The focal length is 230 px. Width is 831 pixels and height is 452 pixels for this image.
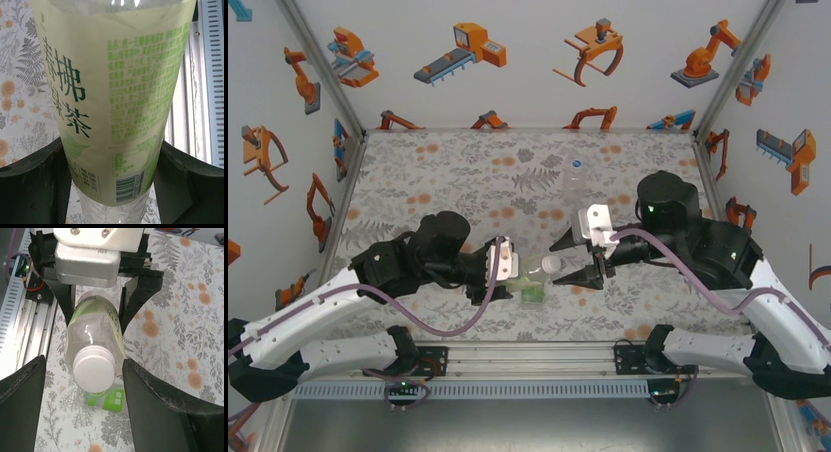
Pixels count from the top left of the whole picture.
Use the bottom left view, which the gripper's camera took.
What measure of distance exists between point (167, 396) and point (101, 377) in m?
0.073

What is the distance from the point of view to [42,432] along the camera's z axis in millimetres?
464

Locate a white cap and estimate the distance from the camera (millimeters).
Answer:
[94,368], 151 millimeters

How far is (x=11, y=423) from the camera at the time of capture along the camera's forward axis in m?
0.080

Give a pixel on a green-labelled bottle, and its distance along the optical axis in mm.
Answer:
(107, 399), 469 mm

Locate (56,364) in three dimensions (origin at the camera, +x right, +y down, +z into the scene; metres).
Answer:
(-0.129, 0.057, 0.520)

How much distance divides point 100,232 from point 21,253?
0.536 meters

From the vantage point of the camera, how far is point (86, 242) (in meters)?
0.136

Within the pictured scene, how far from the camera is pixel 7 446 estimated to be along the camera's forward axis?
0.250 feet

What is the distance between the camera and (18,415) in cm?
8.7

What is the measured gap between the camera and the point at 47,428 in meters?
0.468

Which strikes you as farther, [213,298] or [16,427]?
[213,298]

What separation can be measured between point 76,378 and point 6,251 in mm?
573

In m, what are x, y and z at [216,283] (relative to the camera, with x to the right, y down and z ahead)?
(0.330, -0.181, 0.750)

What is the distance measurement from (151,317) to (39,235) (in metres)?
0.355

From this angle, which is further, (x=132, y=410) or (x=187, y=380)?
(x=187, y=380)

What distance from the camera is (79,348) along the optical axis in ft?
0.562

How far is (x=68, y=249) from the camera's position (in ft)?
0.451

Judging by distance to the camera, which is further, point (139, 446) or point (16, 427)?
point (139, 446)
